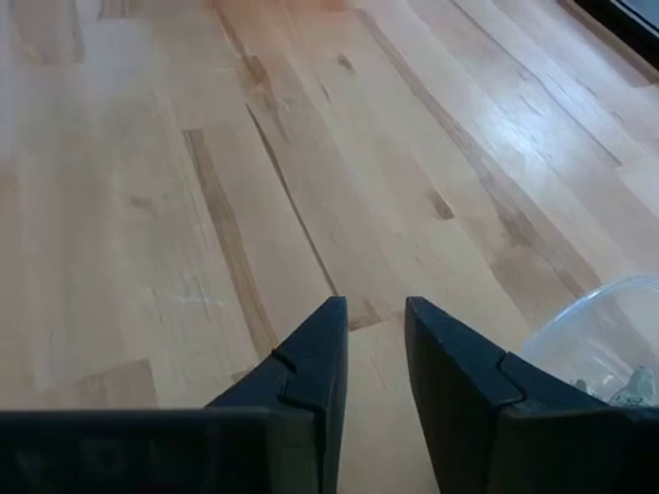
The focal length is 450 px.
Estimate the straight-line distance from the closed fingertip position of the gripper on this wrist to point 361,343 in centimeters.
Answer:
10.3

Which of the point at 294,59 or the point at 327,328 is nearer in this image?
the point at 327,328

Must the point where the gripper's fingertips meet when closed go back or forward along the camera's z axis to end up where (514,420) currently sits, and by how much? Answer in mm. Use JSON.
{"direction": "back", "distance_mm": 51}

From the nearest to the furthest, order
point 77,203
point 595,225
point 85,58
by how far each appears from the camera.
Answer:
point 77,203
point 595,225
point 85,58

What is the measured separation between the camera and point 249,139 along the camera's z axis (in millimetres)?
275

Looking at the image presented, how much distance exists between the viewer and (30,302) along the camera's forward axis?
7.96 inches

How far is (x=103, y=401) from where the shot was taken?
0.597ft

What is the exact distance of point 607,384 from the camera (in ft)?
0.69

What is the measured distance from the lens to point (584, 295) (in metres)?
0.24

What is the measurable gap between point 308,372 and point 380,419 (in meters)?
0.13

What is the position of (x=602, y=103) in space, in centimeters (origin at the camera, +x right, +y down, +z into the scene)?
(21.3, -11.2, 34.1)

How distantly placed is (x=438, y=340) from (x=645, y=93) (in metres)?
0.39

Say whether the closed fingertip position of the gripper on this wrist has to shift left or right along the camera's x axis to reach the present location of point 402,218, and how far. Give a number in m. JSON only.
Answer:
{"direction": "right", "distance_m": 0.028}

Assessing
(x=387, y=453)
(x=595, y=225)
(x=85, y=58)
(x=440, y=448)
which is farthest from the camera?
(x=85, y=58)

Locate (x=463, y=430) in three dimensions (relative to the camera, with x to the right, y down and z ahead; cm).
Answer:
(2.2, 3.1, 7.4)

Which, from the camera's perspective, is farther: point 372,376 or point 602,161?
point 602,161

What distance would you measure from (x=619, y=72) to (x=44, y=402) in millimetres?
459

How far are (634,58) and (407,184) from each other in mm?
286

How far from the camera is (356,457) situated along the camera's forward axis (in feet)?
0.59

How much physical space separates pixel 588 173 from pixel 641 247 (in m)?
0.06

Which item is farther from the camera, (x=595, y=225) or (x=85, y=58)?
(x=85, y=58)

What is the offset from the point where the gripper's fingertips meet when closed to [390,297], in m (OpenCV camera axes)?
(0.017, 0.007, 0.115)

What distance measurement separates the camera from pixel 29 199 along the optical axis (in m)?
0.23

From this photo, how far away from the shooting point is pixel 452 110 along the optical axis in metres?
0.31

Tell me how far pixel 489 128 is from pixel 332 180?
126mm

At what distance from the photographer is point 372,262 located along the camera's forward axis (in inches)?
9.23

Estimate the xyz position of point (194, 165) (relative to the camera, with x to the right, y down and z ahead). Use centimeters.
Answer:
(-7.7, -4.7, 25.9)
